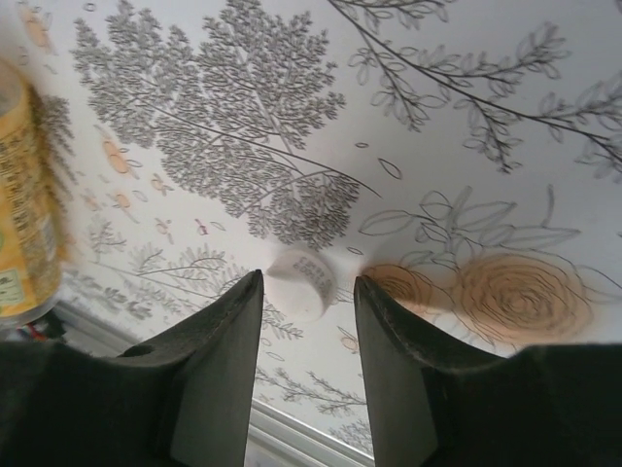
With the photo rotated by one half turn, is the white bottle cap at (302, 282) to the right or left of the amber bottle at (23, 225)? Left
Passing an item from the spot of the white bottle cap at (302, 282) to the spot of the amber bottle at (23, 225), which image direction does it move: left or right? Left
